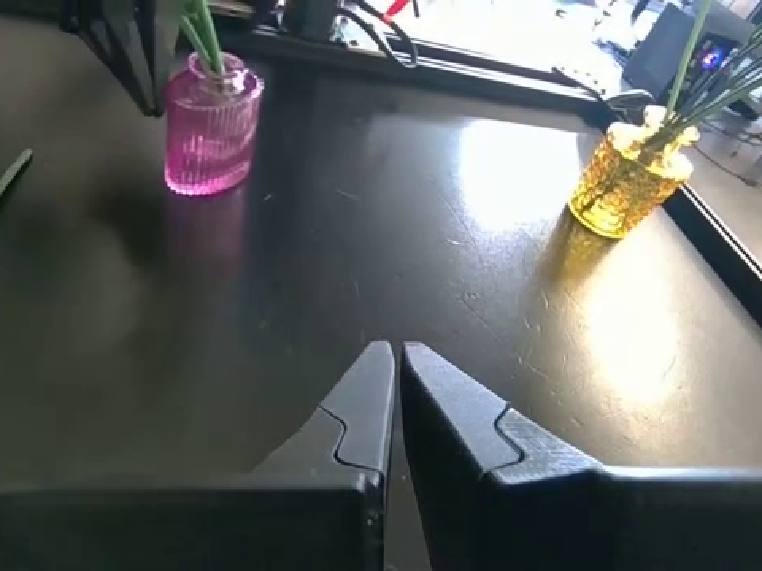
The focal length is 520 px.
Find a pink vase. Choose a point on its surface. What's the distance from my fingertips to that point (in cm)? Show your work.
Where the fingertips would meet: pixel (405, 370), depth ≈ 10.9 cm
Pink vase: pixel (210, 122), depth ≈ 31.0 cm
Forward = object depth - fingertip depth = 31.0 - 10.9 = 20.1 cm
Right of the fingertips ≈ -9.8 cm
Down from the fingertips ≈ -11.5 cm
Distance = sqrt(forward^2 + right^2 + down^2) = sqrt(20.1^2 + (-9.8)^2 + (-11.5)^2) = 25.1 cm
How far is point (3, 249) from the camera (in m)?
0.277
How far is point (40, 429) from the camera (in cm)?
22.3
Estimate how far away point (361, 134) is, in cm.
45.3
